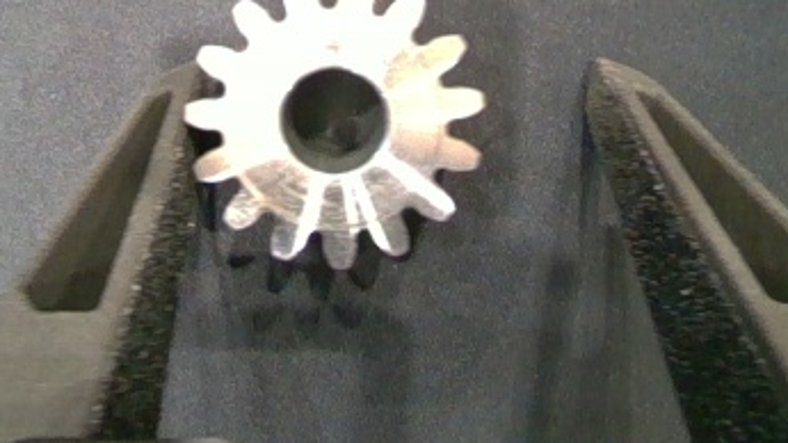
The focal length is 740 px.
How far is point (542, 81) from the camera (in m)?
0.128
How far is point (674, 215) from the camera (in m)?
0.089
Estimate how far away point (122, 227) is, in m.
0.092
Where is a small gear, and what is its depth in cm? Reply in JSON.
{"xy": [357, 163], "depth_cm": 9.9}
